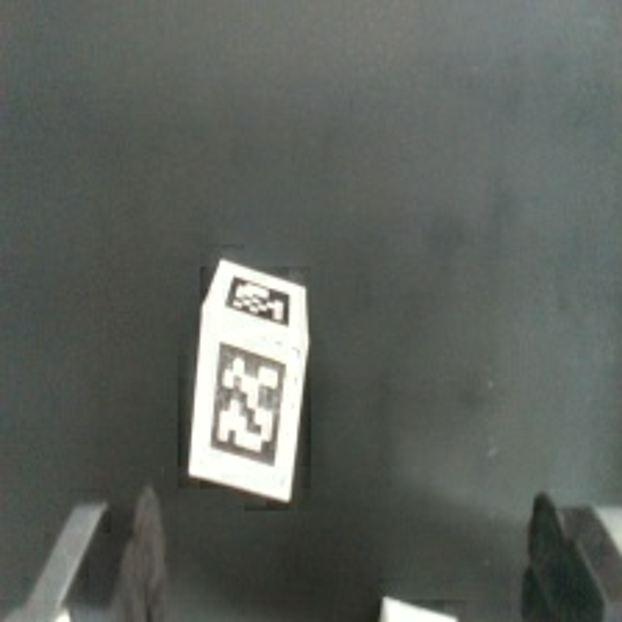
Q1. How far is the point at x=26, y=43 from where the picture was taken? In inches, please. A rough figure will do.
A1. 5 in

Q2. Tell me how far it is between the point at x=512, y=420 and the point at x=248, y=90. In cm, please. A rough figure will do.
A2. 12 cm

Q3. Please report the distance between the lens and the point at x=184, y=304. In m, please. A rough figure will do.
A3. 0.16 m

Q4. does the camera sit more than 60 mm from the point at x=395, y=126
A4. yes

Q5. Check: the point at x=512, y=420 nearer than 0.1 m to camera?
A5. no

